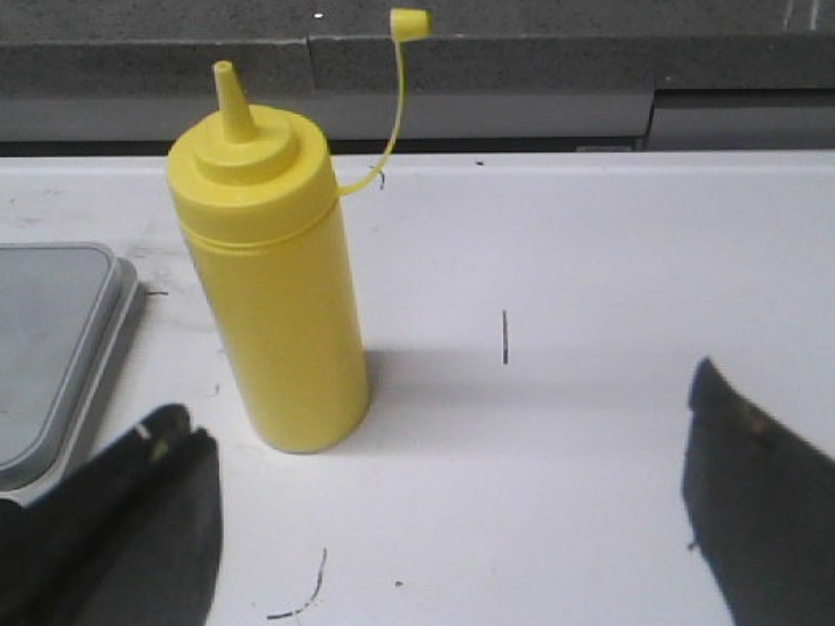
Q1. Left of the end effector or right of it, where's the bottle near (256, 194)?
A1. Left.

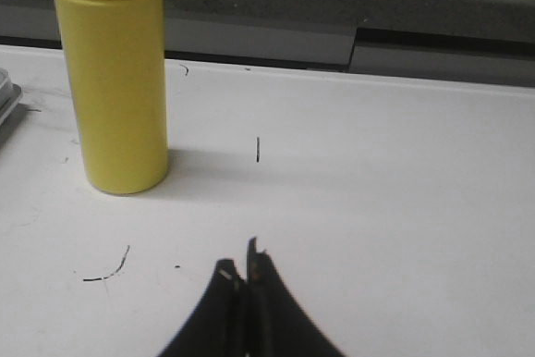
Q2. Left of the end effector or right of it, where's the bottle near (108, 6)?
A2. Left.

